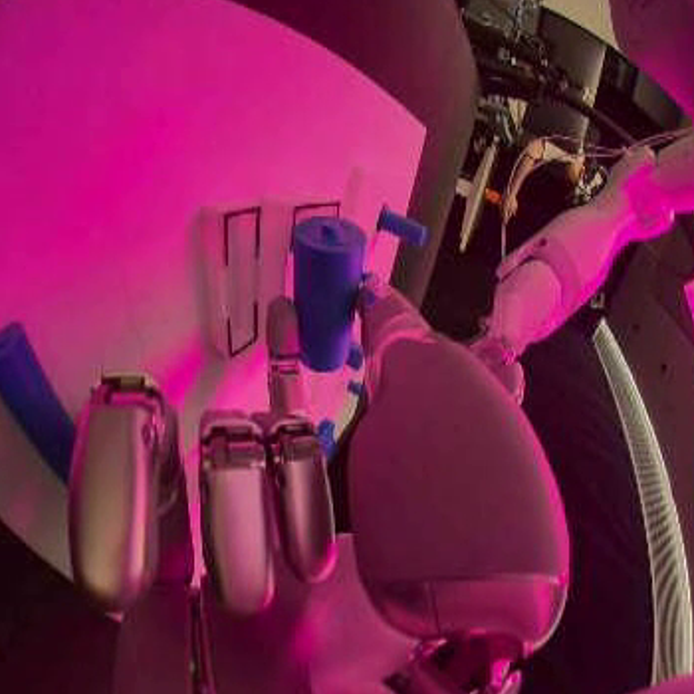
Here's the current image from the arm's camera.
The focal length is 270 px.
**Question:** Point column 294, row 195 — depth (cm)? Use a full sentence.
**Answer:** In this image, the depth of point column 294, row 195 is roughly 13.5cm.

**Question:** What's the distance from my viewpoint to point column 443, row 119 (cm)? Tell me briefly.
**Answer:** From the lens, point column 443, row 119 is about 31.9cm away.

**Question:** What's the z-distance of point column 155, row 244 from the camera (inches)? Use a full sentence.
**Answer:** Along the camera's viewing axis, point column 155, row 244 is 3.1in out.

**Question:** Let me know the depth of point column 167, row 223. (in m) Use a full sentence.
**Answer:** In camera coordinates, point column 167, row 223 has a depth of 0.081m.

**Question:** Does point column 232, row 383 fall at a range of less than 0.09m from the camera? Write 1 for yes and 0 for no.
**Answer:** 0

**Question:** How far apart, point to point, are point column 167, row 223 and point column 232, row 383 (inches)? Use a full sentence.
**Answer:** A string stretched from point column 167, row 223 to point column 232, row 383 would measure 3.3in.

